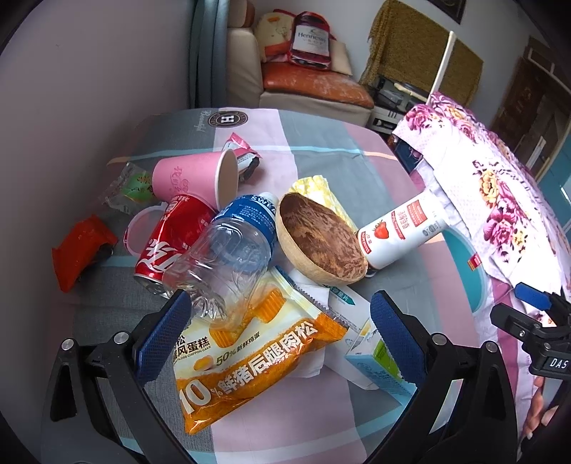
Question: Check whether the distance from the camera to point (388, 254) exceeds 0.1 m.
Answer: yes

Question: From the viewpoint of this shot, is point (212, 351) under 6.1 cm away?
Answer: no

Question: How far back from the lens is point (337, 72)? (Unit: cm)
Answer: approx. 114.5 cm

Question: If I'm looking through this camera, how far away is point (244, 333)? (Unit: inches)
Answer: approx. 5.8 in

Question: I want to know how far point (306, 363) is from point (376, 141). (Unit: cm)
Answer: approx. 49.2 cm

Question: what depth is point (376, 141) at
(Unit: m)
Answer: approx. 0.454 m

